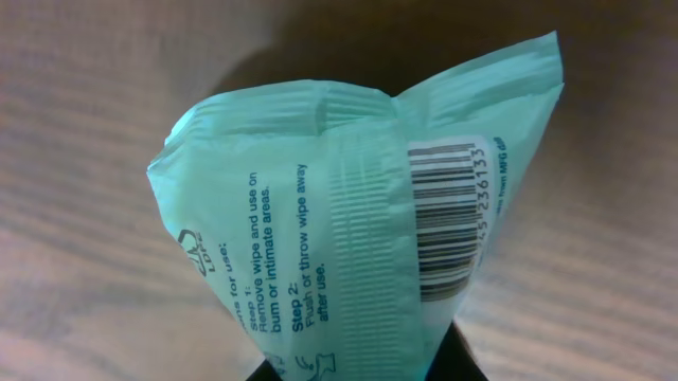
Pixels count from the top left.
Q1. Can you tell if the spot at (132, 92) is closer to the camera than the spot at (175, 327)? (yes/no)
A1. yes

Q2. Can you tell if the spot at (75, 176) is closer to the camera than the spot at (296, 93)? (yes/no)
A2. no

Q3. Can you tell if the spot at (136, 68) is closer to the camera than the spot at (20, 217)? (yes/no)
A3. yes

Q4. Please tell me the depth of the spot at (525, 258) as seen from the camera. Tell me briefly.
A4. The spot at (525, 258) has a depth from the camera of 9.3cm.

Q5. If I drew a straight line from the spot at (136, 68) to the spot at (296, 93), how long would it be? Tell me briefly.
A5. The direct distance between the spot at (136, 68) and the spot at (296, 93) works out to 4.2cm.

